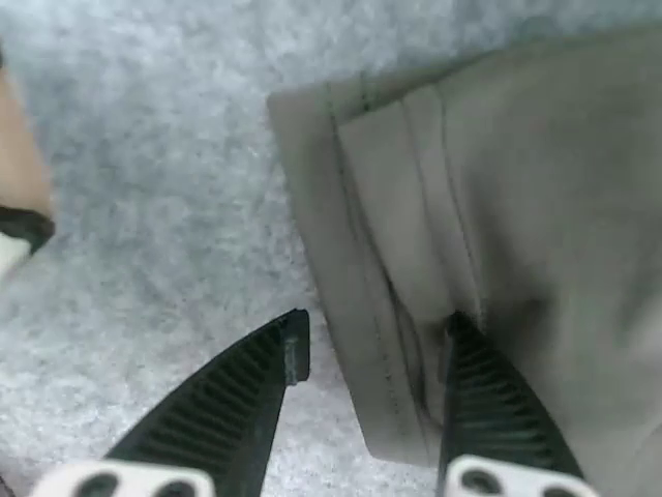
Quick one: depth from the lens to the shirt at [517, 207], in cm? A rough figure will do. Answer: Depth: 10 centimeters.
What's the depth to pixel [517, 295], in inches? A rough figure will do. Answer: It's 5 inches away.
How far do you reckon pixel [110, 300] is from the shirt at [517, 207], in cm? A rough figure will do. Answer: approx 11 centimeters
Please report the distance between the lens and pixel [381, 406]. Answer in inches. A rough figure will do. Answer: Looks like 6 inches.
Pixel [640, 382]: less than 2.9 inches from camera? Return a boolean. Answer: false
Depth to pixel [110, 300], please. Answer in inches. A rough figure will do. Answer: Looks like 5 inches.
